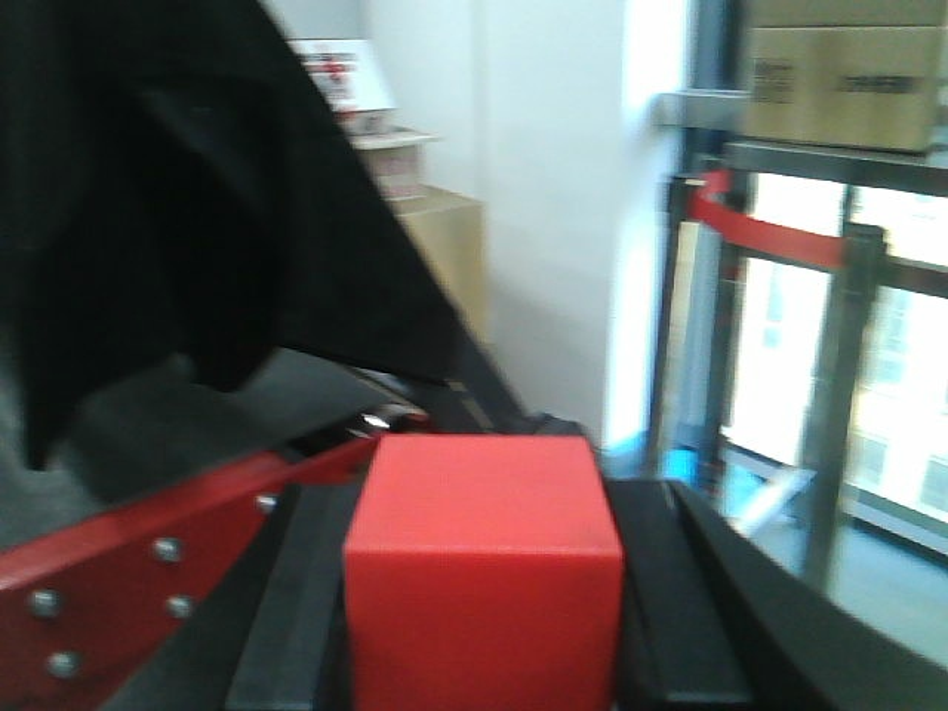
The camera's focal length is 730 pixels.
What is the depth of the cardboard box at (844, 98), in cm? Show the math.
Physical size ~ 16.3 cm
Opposite edges: (841, 146), (851, 28)
Size in the image = sqrt((851 - 841)**2 + (146 - 28)**2) = 118 px
Depth = focal length * physical size / size in the image = 730 * 16.3 / 118 = 100.8 cm
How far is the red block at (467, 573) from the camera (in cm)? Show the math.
Physical size ~ 3.2 cm
Opposite edges: (345, 573), (621, 573)
Size in the image = 621 - 345 = 276 px
Depth = focal length * physical size / size in the image = 730 * 3.2 / 276 = 8.5 cm
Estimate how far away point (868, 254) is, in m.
1.010
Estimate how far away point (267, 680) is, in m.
0.073
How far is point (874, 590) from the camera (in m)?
1.635
